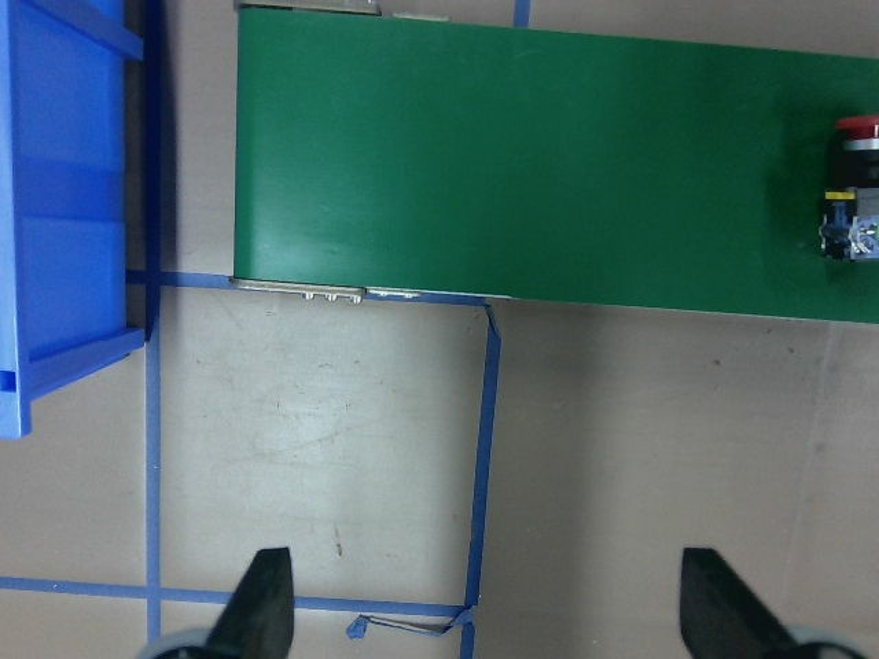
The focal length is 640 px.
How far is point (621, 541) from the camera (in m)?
0.48
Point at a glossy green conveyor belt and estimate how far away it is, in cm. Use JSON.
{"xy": [422, 157], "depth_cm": 36.8}
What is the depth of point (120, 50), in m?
0.39
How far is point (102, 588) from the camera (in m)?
0.48
